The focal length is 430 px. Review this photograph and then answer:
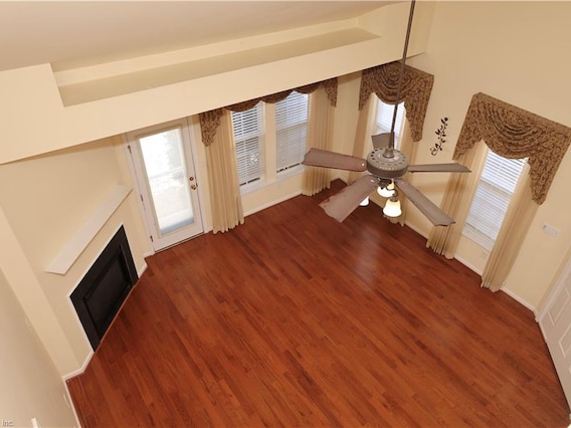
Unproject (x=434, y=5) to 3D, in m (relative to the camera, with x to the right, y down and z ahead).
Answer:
(1.93, -2.69, 5.49)

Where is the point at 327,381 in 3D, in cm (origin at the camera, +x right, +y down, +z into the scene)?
(49, 195, 500)

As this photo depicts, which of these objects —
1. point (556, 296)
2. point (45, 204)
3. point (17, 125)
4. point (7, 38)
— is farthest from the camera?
point (556, 296)

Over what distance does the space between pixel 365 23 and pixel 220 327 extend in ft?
14.2

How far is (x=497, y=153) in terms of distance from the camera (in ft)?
17.2

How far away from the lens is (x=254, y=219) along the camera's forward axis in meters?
7.31

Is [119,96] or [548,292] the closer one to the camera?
[119,96]

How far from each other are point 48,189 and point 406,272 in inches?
187

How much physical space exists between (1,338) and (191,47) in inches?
122

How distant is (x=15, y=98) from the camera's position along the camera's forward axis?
131 inches

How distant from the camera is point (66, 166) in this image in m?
4.49

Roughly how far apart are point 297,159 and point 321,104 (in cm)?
112

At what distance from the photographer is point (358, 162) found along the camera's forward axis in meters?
3.26

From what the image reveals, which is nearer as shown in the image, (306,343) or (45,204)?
(45,204)

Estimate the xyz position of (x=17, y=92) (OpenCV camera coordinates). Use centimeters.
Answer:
(-202, -91, 331)

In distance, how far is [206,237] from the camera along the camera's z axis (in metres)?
6.94

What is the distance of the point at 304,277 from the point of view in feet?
20.6

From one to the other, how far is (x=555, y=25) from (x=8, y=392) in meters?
5.72

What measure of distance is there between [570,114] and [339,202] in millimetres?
3380

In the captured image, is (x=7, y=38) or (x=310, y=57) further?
(x=310, y=57)

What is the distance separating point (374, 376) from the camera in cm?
505

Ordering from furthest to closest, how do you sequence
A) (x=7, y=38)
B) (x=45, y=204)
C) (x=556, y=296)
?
1. (x=556, y=296)
2. (x=45, y=204)
3. (x=7, y=38)

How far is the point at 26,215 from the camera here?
13.1ft
